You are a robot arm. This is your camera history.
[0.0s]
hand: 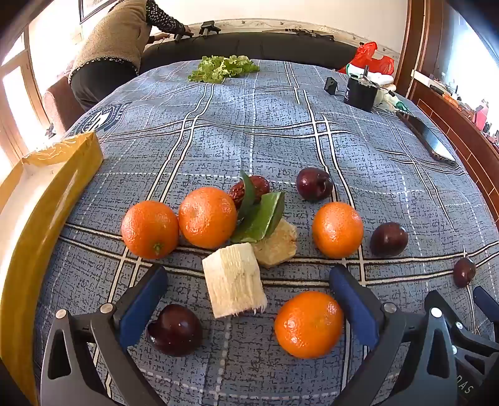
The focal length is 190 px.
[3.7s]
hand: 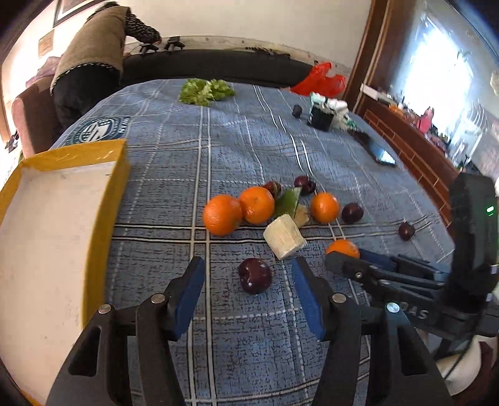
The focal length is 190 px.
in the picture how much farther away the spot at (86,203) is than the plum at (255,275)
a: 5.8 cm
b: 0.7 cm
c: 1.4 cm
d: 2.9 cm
d
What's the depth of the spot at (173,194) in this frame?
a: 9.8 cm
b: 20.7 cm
b
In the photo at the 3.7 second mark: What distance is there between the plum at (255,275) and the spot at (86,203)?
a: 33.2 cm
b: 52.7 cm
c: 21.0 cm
c
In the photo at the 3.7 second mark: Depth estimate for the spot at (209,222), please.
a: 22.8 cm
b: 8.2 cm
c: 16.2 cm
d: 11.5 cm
c
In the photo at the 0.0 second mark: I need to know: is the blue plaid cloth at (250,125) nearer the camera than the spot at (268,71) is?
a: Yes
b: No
a
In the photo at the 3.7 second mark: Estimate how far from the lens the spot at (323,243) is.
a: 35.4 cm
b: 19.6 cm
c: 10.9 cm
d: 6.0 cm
b
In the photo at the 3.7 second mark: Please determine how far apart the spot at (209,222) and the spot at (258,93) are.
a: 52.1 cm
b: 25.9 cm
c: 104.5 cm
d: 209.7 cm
a
